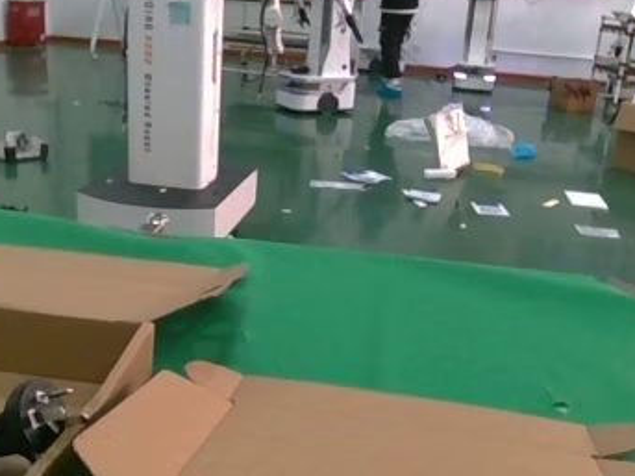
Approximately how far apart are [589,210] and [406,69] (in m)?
3.42

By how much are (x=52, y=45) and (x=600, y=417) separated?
756.7cm

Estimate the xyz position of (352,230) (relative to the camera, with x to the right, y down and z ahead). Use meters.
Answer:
(0.154, -0.033, 3.216)

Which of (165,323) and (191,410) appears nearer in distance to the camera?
(191,410)

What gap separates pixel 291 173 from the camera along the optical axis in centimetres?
402.2

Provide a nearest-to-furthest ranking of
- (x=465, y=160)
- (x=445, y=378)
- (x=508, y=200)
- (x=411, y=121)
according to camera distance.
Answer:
(x=445, y=378), (x=508, y=200), (x=465, y=160), (x=411, y=121)

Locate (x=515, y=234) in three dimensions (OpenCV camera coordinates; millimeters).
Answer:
(908, -17, 3350)

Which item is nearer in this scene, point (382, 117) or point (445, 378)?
point (445, 378)

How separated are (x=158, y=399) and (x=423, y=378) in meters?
0.22

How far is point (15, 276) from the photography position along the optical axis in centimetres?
62.1

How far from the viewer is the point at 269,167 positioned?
4.11 m

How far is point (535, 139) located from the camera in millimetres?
5393

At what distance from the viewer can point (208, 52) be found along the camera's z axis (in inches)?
99.15

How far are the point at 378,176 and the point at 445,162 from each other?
45.8 cm

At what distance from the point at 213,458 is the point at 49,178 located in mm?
3613

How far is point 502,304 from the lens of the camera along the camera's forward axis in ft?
2.27

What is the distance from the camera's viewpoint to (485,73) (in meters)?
6.62

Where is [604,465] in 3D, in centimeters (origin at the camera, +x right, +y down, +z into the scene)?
(17.4, 13.8, 43.9)

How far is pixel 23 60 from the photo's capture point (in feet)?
23.34

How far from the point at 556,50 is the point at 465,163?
2776 millimetres

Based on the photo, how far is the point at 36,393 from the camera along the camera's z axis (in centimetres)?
37.0

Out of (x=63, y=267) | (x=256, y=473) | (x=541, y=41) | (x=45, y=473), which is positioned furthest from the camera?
(x=541, y=41)
